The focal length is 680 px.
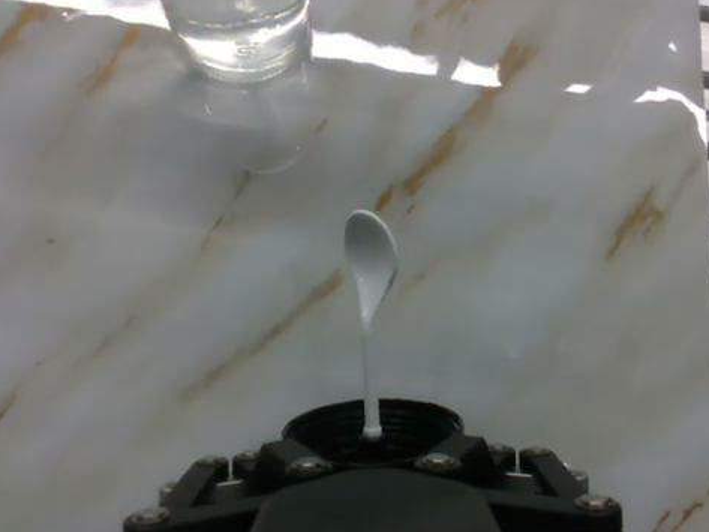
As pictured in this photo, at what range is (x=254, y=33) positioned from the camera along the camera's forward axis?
0.290 metres

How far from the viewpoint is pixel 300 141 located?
1.025ft

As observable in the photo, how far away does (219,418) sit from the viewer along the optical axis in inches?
10.81

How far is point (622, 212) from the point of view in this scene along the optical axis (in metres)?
0.307

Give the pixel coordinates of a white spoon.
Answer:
(369, 280)

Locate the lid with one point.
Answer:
(369, 435)

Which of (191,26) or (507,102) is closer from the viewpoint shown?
(191,26)

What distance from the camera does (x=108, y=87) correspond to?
31.7 cm

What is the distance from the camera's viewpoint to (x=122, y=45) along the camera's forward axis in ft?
1.064

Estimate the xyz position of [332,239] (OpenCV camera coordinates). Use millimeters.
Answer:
(-10, -12, 299)

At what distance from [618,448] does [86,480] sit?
21.1cm

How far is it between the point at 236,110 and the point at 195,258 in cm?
7.4

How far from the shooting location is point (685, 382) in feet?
0.932

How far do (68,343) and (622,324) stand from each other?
0.764ft

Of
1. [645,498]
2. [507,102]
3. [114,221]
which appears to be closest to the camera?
[645,498]

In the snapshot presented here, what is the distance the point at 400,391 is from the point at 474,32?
0.592 ft

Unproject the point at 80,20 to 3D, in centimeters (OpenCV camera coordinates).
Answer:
(-13.0, -11.6, 32.7)

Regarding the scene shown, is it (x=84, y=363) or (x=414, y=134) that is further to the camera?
(x=414, y=134)

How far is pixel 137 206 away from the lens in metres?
0.300
